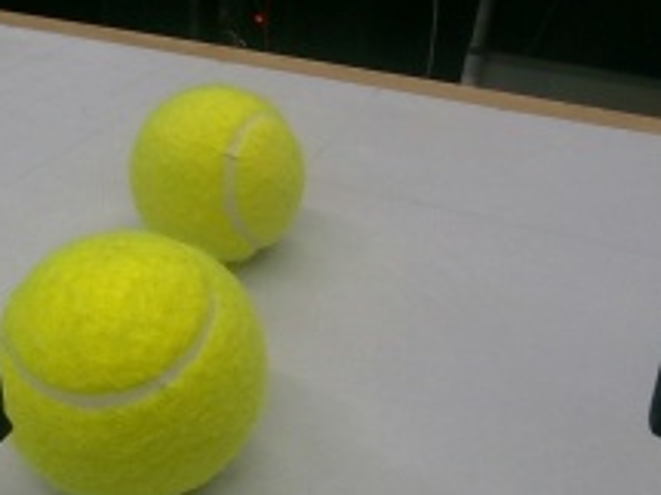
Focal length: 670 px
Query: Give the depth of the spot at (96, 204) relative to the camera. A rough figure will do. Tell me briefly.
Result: Roughly 29 centimeters from the viewpoint.
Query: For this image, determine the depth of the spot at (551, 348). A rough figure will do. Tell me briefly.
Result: Close to 24 centimeters.
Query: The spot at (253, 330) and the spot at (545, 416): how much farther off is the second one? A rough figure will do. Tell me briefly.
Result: About 5 centimeters.
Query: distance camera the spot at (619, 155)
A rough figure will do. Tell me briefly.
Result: It's 38 centimeters away.
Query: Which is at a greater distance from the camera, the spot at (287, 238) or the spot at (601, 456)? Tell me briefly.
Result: I think the spot at (287, 238).
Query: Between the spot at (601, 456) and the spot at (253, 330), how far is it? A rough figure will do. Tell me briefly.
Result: Close to 11 centimeters.
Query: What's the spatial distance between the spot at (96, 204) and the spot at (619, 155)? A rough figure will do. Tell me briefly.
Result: Estimated: 28 centimeters.
